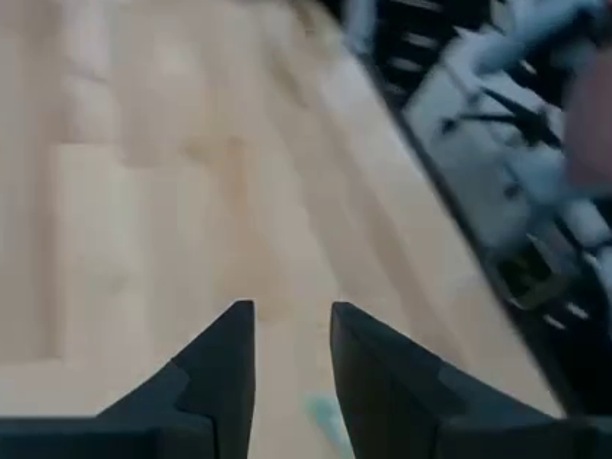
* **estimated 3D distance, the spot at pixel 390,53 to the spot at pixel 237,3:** 11.0 inches
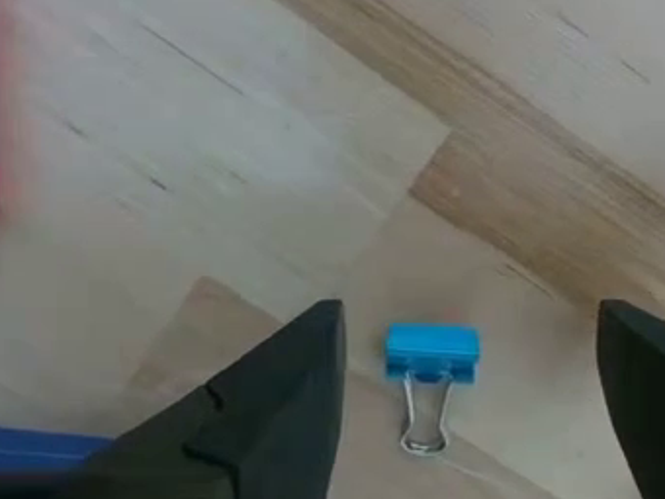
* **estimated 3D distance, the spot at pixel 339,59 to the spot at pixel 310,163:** 0.7 inches
